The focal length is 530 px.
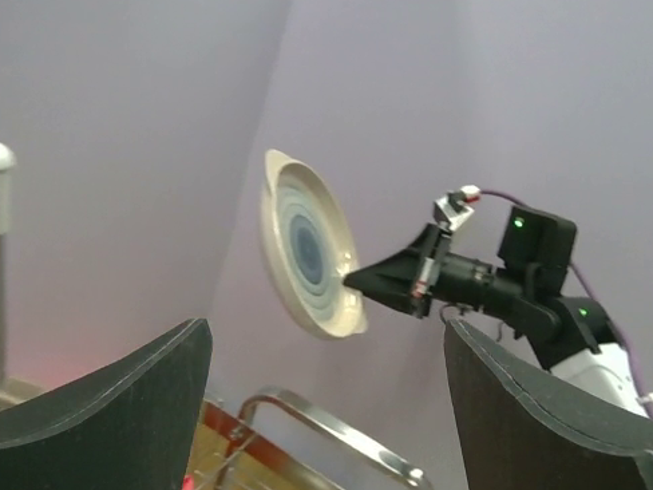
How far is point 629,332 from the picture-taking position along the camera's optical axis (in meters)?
0.68

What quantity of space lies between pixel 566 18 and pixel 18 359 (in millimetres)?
855

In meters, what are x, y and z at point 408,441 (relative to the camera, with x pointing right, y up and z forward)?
(0.140, -0.334, 0.873)

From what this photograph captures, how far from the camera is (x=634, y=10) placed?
62.9cm

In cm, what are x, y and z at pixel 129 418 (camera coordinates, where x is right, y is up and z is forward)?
(-3.7, -3.2, 9.7)

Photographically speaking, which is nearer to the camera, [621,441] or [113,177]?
[621,441]

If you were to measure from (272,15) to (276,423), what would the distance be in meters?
0.73

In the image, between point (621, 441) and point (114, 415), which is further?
point (114, 415)

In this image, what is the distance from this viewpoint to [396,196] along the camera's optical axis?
32.28 inches

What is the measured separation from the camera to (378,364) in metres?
0.88

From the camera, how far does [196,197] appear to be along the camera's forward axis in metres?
0.87

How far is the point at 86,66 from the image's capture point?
0.61 metres

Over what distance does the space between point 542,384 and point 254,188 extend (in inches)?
34.82

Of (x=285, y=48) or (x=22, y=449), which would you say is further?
(x=285, y=48)

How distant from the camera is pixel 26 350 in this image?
0.72m

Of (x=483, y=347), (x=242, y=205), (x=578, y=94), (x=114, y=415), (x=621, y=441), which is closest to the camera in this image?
(x=621, y=441)

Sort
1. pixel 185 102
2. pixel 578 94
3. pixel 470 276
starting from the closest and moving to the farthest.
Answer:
pixel 470 276 < pixel 578 94 < pixel 185 102

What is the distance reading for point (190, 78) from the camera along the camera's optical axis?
0.75m

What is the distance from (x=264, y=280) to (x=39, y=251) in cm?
39.6

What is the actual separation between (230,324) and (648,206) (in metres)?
0.74

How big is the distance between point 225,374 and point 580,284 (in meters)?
0.69

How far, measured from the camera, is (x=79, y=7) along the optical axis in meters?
0.58

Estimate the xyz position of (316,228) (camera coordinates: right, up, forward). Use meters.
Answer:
(-0.011, 0.018, 0.577)
